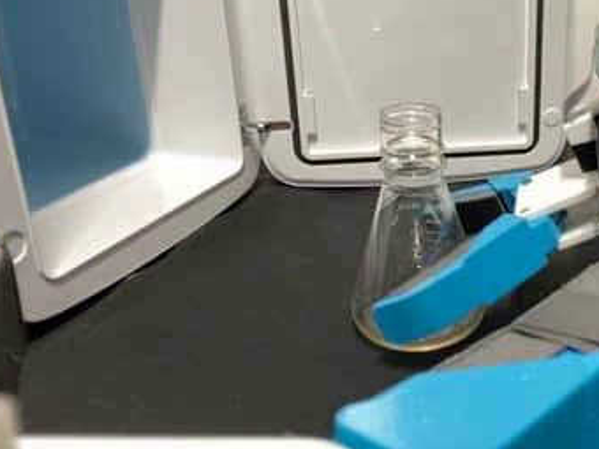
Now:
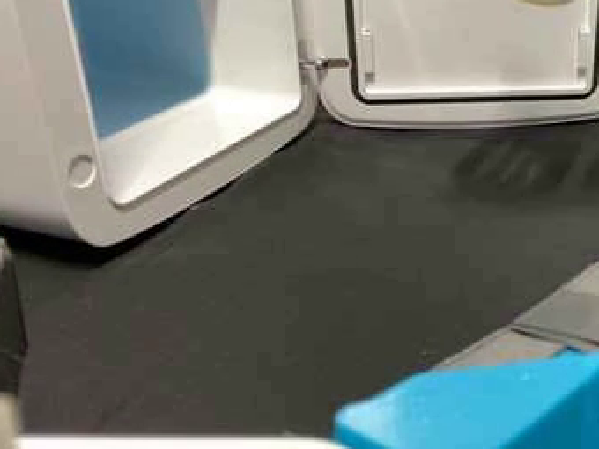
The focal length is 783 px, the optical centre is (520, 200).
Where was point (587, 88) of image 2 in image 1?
[529, 143]
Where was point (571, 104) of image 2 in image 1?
[514, 159]
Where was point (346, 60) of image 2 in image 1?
[288, 122]
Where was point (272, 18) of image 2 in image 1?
[212, 83]
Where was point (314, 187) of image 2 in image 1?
[255, 251]
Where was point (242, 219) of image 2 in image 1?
[180, 287]
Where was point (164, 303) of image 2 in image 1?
[97, 379]
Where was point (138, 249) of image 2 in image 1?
[72, 323]
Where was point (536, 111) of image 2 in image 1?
[479, 167]
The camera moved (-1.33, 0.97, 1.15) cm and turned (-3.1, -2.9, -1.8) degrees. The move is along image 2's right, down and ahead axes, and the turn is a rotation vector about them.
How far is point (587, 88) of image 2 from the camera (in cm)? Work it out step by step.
Same point in image 1: (529, 143)
Lens distortion: small
Without the rotation = (529, 143) rotated by (3.1, 2.9, 1.8) degrees = (571, 101)
Shift in x = 571 − 587 = -16 px
Pixels from centre = 571 − 520 = 51 px
Depth = (focal length × move right − pixels from centre × move ahead) ÷ shift = (783 × (-1.33) − 51 × 1.15) ÷ (-16) = (-1041.39 − 58.65) ÷ (-16) = -1100.04 ÷ (-16) = 68.8 cm
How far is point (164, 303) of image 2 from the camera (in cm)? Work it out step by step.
Same point in image 1: (97, 379)
Lens distortion: too large to triangulate
Estimated depth ≈ 42.3 cm
